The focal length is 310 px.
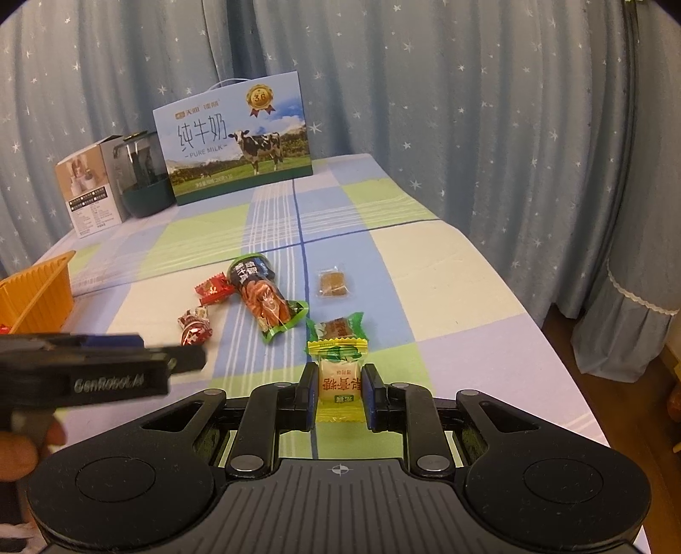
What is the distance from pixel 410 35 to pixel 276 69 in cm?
33.4

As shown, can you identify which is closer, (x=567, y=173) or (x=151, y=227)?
(x=151, y=227)

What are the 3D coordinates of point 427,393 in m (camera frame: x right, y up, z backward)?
(0.026, -0.030, -0.090)

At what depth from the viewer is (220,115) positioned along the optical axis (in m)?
0.478

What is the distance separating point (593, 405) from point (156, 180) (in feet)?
4.934

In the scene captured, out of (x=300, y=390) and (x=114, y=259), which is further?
(x=114, y=259)

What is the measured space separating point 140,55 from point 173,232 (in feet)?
1.972

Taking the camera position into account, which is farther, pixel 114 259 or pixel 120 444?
pixel 114 259

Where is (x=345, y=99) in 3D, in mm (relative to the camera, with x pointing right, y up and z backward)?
(15, 462, -656)

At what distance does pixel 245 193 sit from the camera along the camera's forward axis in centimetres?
54.3

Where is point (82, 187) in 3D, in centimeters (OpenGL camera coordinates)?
(-54.2, 22.6, -48.1)

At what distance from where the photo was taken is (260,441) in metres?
0.064

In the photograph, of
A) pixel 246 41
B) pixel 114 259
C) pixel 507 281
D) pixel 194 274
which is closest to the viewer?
pixel 194 274

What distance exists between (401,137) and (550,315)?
1.067 metres

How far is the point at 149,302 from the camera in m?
0.304

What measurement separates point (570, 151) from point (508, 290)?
0.839 m

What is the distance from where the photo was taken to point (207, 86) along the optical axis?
0.552 meters

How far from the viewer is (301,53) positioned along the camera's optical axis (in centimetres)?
58.6

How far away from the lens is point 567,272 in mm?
1089

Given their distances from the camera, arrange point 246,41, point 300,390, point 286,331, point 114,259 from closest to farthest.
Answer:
point 300,390
point 286,331
point 114,259
point 246,41

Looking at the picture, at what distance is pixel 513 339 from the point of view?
0.209m

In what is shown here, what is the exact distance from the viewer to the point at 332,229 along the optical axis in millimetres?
373

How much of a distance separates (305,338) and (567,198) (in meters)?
0.989
